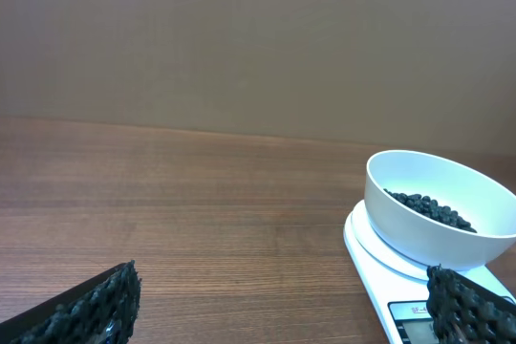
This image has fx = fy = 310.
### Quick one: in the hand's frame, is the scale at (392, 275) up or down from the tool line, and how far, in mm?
159 mm down

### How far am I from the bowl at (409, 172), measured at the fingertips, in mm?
About 350 mm

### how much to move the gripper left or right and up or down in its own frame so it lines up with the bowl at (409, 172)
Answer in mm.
156 mm right, 107 mm down

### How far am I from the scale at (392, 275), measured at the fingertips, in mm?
About 250 mm

